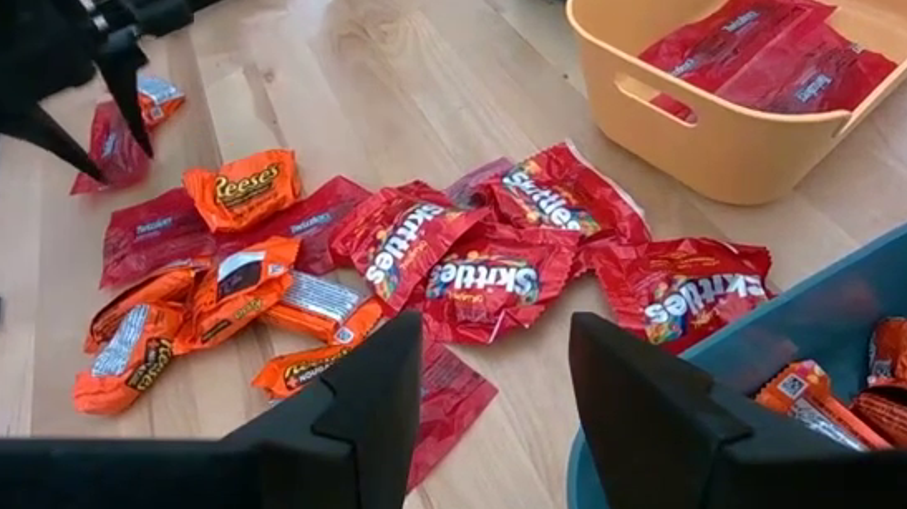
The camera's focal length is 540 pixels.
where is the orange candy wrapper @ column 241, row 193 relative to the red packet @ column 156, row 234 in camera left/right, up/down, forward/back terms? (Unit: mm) 57 mm right, then 26 mm up, then 6 mm back.
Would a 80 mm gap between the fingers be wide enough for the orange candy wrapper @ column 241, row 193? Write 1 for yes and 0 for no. 1
